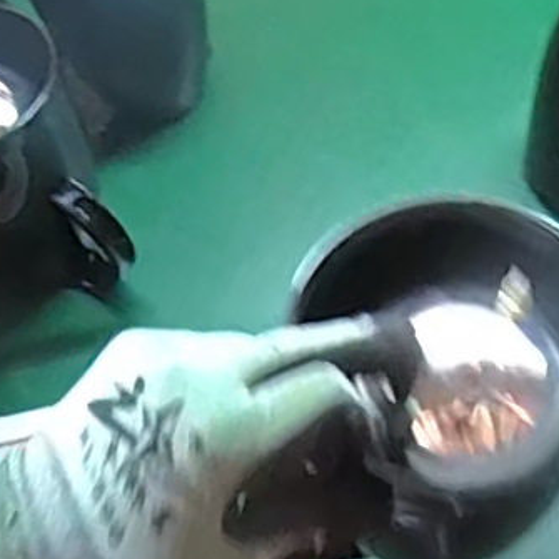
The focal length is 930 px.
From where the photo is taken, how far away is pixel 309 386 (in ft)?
0.988

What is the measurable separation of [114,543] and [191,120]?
1.841ft

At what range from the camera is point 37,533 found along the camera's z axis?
11.78 inches

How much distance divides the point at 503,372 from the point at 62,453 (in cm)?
16.8

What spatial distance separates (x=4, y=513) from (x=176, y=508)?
0.059m

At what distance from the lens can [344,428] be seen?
0.308m

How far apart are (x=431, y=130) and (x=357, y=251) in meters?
0.484

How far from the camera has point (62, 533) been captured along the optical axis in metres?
0.297

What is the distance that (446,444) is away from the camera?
0.362m

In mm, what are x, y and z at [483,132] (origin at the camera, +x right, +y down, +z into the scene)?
(186, -134, 833)

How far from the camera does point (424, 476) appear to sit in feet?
1.155

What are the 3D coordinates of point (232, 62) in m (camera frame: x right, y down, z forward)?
(-0.039, -0.188, 0.819)

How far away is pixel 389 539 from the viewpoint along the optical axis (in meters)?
0.442

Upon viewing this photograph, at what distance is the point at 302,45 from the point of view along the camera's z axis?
84.6 centimetres

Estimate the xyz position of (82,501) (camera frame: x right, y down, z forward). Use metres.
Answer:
(-0.059, 0.067, 0.294)

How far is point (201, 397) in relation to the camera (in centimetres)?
29.3

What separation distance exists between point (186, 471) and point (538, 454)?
0.482ft
